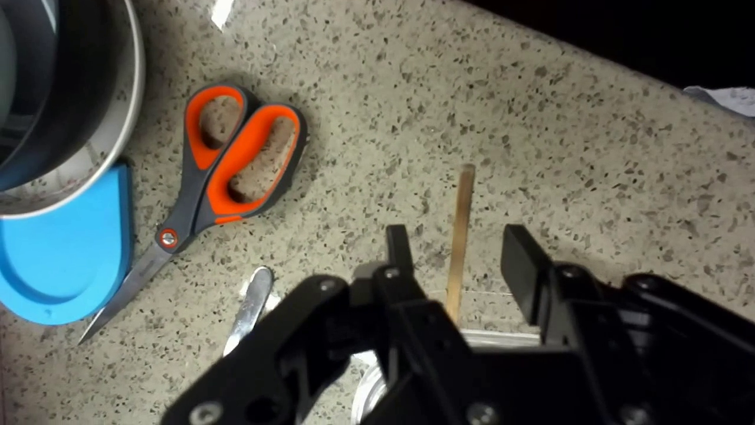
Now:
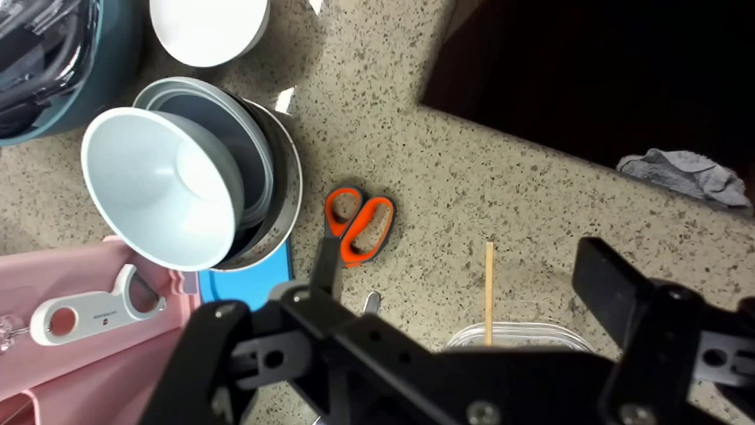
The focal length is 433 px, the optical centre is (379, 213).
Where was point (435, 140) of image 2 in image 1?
[380, 16]
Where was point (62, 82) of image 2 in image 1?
out of view
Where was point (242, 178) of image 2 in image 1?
[9, 37]
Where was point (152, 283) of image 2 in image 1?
out of view
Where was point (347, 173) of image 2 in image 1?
[230, 67]
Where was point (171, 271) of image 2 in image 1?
out of view
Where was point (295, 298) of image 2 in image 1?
on the gripper
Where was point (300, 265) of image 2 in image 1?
[146, 217]
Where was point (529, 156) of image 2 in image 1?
[534, 51]
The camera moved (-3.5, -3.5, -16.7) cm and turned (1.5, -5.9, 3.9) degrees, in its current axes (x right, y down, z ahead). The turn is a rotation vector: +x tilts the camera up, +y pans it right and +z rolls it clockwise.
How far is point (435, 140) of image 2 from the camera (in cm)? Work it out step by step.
Match in image 1: (380, 16)
Lens distortion: small
With the camera's turn undone = (380, 16) rotated by (-1.5, 5.9, -3.9) degrees = (411, 28)
Disparity in y = 28 - 140 = -112 px
Pixels from centre = 28 - 213 = -185 px
Depth = (focal length × move down - pixels from centre × move ahead) / disparity = (433 × (-3.5) - (-185) × (-16.7)) / (-112) = (-1515.5 - 3089.5) / (-112) = -4605 / (-112) = 41.1 cm
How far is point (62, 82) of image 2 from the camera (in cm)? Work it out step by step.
Match in image 1: out of view, so can't triangulate
Estimated depth ≈ 37.4 cm
